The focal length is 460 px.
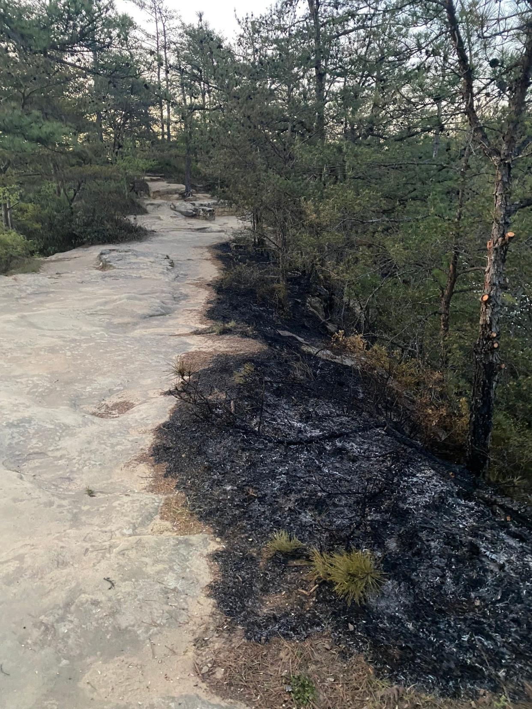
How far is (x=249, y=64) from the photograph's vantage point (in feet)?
38.1

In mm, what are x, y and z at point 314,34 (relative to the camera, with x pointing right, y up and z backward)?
(1224, 8072, -11625)

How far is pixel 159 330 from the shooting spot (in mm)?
8039

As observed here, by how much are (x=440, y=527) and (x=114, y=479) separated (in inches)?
105

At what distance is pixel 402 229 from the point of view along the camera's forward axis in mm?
8352

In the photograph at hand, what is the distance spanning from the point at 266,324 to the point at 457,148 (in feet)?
14.5

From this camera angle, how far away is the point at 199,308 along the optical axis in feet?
31.5

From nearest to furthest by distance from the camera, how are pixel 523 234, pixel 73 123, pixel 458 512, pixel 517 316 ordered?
1. pixel 458 512
2. pixel 523 234
3. pixel 517 316
4. pixel 73 123

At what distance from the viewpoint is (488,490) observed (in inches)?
161

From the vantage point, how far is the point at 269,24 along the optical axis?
11609 millimetres

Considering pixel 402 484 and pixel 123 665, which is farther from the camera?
pixel 402 484

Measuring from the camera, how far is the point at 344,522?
349 cm

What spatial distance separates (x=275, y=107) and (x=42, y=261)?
764cm

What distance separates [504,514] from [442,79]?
165 inches

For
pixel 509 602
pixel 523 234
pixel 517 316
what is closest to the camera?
pixel 509 602

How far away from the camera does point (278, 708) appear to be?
7.17 ft

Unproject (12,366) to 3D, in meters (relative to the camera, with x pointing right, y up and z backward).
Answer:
(-3.22, -0.15, -5.88)

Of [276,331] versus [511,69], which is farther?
[276,331]

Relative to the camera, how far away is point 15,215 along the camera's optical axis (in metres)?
15.0

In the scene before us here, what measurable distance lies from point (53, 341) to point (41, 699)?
18.4 ft

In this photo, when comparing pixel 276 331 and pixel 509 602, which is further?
pixel 276 331

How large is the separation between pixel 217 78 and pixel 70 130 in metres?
4.17

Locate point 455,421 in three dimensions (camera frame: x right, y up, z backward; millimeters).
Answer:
(2121, -749, -5156)
